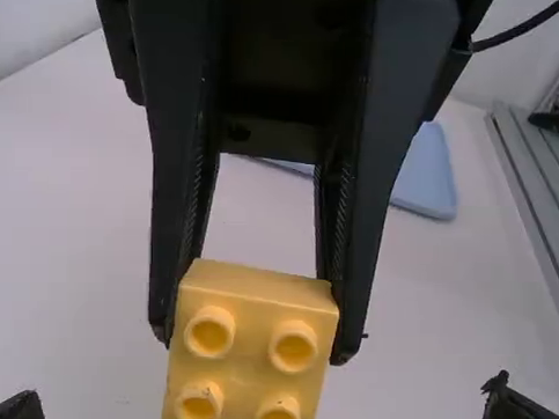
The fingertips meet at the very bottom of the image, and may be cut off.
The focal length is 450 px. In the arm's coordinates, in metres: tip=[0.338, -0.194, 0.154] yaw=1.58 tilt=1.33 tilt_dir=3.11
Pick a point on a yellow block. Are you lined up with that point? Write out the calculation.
Yellow block: at (254, 337)
Where the gripper would land if lowered vertically: (264, 413)
Offset right in the picture ~ -0.005 m
Offset up in the picture ~ 0.006 m
Picture right, in the arm's axes = (cos(yaw), sin(yaw)) = (cos(1.58), sin(1.58)) = (-0.009, 1.000)
Picture up, in the arm's axes = (-sin(yaw), cos(yaw)) = (-1.000, -0.009)
Move = offset right * picture right + offset up * picture up = -0.005 * (-0.009, 1.000) + 0.006 * (-1.000, -0.009) = (-0.006, -0.005) m
Goal = tip + move = (0.338, -0.194) + (-0.006, -0.005) = (0.332, -0.199) m
Distance to move = sqrt((-0.006)**2 + (-0.005)**2) = 0.008 m
Lined up (within 0.02 m)? 0.008 < 0.02, so yes
